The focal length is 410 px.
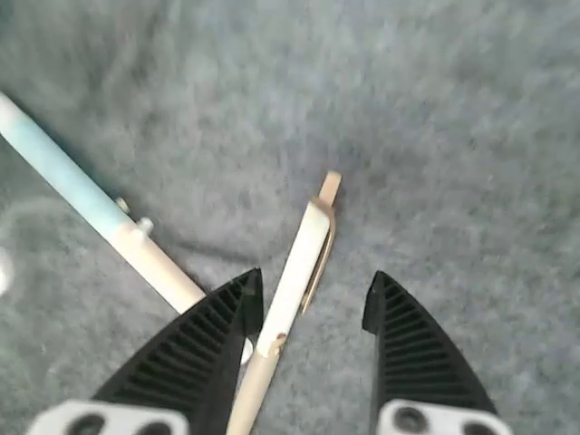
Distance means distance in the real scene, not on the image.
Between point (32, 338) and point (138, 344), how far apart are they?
0.050 meters

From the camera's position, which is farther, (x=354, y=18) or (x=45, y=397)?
(x=45, y=397)

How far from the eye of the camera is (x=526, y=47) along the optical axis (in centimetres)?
14.0

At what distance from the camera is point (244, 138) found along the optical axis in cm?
15.5

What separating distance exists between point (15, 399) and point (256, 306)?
151mm

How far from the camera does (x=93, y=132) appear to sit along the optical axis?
0.528 feet

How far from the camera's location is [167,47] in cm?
15.2

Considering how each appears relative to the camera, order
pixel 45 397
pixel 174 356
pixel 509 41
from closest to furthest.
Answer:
pixel 174 356 < pixel 509 41 < pixel 45 397

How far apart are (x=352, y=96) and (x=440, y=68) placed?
0.032m

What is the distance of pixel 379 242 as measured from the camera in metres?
0.158

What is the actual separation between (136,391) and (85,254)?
4.30 inches

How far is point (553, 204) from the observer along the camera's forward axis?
149 millimetres

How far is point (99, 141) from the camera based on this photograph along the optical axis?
161 mm

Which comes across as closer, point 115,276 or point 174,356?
point 174,356

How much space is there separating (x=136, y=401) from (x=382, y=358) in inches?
2.06

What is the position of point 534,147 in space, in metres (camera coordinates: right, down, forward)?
(0.084, -0.025, 0.145)

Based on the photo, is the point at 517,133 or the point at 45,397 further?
the point at 45,397

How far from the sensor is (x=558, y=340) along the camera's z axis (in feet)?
0.521

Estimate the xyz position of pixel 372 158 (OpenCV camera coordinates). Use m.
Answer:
(0.028, -0.022, 0.152)

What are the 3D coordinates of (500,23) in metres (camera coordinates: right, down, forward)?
(0.069, -0.066, 0.139)

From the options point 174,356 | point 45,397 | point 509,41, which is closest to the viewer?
point 174,356

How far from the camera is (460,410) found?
0.076 metres

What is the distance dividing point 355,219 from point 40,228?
0.430 ft
